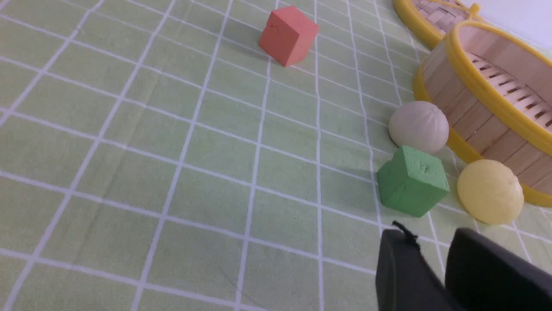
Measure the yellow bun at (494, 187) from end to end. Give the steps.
True size ≈ 4.7 cm
Opposite edges: (469, 213), (512, 171)
Apparent size = √((512 - 469)² + (213 - 171)²) = 60 px
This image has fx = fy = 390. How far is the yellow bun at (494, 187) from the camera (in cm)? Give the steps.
Depth = focal length · true size / apparent size = 390 · 4.7 / 60 = 30.6 cm
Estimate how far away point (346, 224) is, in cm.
25.7
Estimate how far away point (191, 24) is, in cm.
33.4
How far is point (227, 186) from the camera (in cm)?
23.8
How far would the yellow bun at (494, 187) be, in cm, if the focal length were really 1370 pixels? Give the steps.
Depth = focal length · true size / apparent size = 1370 · 4.7 / 60 = 107.3 cm
